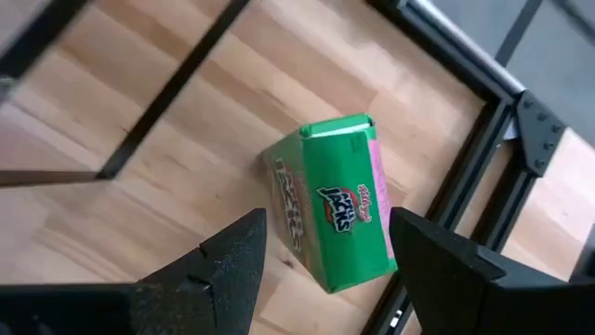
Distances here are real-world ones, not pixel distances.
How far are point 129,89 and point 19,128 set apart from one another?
7.6cm

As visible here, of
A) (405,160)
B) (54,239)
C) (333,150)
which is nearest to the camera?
(333,150)

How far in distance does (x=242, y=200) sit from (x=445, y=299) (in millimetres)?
185

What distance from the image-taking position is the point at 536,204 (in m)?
0.30

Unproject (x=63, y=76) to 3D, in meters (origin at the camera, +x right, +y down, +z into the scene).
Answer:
(-0.171, -0.065, 0.212)

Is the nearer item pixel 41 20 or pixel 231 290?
pixel 231 290

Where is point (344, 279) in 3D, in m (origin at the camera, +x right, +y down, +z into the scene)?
(0.017, 0.047, 0.127)

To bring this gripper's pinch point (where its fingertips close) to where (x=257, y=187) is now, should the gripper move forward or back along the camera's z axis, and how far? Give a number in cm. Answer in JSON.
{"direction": "forward", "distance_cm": 13.1}

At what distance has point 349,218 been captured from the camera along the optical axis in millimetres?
125

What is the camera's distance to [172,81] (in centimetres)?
22.9

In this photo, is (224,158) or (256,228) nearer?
(256,228)

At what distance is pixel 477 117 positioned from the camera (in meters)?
0.29

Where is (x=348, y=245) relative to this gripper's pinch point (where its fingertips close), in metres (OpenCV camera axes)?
(0.008, 0.014, 0.017)

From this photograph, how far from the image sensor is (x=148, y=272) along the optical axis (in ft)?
0.72

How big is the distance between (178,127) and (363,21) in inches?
7.20

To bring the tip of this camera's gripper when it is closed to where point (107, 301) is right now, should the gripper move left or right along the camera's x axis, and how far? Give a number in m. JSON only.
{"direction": "left", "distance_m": 0.033}

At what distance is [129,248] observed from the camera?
0.22m

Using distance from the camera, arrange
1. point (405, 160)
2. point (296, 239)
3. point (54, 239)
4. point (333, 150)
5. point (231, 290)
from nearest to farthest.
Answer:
1. point (231, 290)
2. point (333, 150)
3. point (296, 239)
4. point (54, 239)
5. point (405, 160)

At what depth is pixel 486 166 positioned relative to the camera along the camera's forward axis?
11.17 inches

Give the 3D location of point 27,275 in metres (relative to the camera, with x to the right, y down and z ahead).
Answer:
(-0.189, 0.073, 0.204)

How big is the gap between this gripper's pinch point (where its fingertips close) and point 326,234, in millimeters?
20

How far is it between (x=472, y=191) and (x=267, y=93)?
0.21 meters

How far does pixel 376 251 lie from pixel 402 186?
0.503 feet

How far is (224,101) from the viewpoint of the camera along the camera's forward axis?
0.776 ft

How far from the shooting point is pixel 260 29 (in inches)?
9.66

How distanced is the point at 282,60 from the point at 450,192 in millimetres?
192

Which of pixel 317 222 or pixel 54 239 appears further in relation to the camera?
pixel 54 239
